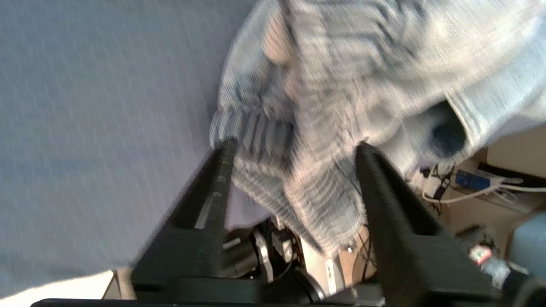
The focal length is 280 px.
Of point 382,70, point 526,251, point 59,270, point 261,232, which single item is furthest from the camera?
point 526,251

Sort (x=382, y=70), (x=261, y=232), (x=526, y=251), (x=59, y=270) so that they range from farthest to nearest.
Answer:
(x=526, y=251), (x=261, y=232), (x=59, y=270), (x=382, y=70)

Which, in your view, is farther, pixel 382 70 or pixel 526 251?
pixel 526 251

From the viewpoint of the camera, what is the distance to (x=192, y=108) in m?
0.174

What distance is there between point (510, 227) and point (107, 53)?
1.422 m

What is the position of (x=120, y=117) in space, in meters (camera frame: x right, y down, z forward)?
(-0.087, -0.023, 0.158)

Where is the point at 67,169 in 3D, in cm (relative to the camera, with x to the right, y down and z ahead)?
(-11.4, 0.7, 15.4)

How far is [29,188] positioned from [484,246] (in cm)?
59.5

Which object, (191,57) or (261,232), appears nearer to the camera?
(191,57)

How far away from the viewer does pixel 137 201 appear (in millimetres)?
182

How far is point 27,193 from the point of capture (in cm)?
14.9

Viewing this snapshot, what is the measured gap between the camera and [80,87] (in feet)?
0.474

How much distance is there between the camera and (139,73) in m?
0.155

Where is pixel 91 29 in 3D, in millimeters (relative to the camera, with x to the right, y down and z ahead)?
(-92, -65, 140)

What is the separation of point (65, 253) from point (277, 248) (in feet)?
1.959

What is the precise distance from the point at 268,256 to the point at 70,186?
1.968ft

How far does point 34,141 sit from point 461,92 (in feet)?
0.803

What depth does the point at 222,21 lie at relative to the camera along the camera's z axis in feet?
0.552

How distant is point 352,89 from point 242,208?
133 mm

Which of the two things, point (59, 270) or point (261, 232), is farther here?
point (261, 232)

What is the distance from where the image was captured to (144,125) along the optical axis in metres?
0.165

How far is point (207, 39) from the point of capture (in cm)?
16.7

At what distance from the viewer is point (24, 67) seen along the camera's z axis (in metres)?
0.132
